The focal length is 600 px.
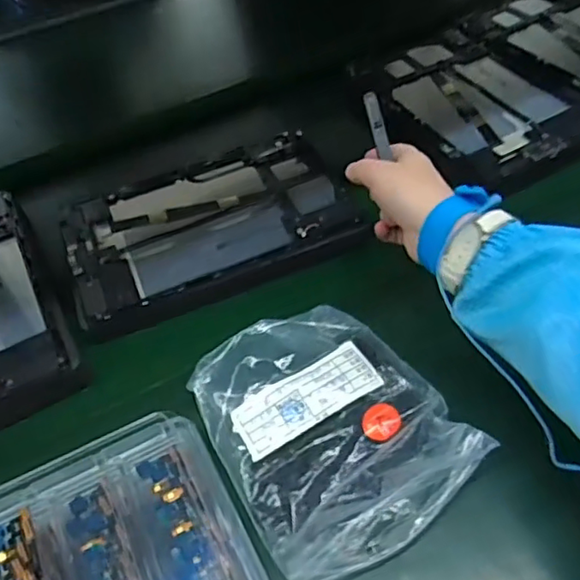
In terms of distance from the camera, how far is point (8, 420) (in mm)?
427

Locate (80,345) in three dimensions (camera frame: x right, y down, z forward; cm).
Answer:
(-15.3, 4.2, 45.3)

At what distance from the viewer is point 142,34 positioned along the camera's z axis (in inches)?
47.27

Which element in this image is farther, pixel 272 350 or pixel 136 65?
pixel 136 65

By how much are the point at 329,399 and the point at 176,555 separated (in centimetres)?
12.8

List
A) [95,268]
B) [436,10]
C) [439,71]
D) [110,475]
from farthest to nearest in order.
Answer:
[436,10] → [439,71] → [95,268] → [110,475]

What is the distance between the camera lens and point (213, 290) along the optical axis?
0.476 m

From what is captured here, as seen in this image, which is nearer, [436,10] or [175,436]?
[175,436]

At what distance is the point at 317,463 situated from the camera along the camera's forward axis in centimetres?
37.1

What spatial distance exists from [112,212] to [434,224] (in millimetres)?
307

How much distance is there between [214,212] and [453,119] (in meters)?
0.246

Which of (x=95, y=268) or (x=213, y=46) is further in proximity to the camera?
(x=213, y=46)

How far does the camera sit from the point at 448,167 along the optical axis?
1.751ft

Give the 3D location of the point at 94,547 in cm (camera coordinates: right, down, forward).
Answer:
(-11.0, 14.6, 34.1)

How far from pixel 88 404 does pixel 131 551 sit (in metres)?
0.127

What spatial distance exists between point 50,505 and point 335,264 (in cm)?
26.0

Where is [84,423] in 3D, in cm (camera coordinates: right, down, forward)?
(-14.1, 9.3, 42.1)

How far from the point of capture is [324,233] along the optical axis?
0.497 m

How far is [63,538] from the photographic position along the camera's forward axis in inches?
13.46

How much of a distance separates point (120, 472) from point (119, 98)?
39.38 inches

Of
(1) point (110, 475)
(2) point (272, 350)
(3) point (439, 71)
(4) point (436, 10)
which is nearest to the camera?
(1) point (110, 475)

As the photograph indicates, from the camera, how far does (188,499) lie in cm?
35.6

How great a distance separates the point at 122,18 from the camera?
3.824 feet
